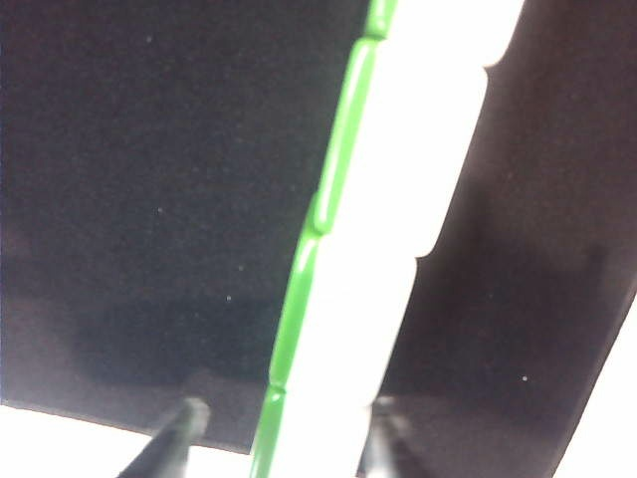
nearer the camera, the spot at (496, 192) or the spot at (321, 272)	the spot at (321, 272)
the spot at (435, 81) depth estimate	7.2 centimeters
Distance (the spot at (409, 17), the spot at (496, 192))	6.4 centimeters
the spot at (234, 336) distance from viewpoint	13.7 centimeters
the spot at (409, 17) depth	6.9 centimeters
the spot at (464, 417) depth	14.3 centimeters
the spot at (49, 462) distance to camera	15.9 centimeters
